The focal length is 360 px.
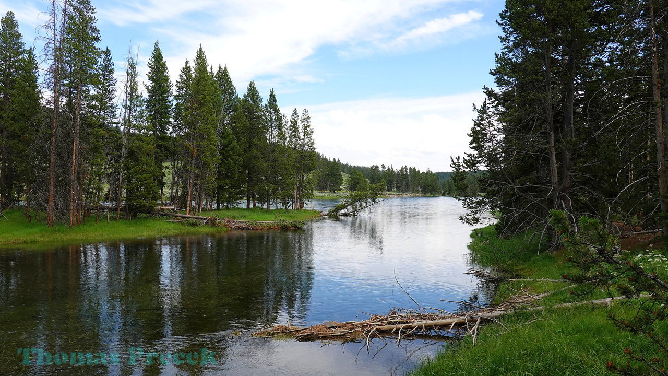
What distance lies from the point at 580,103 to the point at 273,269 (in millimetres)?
18806

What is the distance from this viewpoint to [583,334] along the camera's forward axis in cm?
776

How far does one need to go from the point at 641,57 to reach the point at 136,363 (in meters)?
18.5

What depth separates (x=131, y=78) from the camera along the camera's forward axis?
117ft

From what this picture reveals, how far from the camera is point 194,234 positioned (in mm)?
34688

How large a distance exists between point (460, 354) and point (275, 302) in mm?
8170

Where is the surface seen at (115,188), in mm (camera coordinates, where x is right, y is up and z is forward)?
(-22098, -26, 36000)

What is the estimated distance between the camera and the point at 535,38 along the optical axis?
16766 mm

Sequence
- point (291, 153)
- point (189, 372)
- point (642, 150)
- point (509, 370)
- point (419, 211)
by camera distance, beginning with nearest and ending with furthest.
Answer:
point (509, 370) < point (189, 372) < point (642, 150) < point (291, 153) < point (419, 211)

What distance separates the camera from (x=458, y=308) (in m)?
13.3

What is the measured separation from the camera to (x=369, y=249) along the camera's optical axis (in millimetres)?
27766

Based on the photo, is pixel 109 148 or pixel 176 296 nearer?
pixel 176 296

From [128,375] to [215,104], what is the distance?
1694 inches

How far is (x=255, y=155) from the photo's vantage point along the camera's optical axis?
51219mm

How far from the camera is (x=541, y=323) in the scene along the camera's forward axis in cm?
915

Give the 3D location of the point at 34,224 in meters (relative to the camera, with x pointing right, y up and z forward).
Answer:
(-24.86, -3.01, 29.62)

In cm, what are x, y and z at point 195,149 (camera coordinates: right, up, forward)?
(-1554, 438, 4016)

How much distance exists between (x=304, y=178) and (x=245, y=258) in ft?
147

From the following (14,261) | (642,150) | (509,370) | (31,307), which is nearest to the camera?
(509,370)

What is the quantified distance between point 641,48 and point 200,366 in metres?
16.4

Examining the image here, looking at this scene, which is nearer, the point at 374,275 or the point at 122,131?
the point at 374,275

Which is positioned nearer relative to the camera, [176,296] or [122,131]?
[176,296]

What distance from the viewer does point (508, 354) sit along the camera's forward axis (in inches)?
305
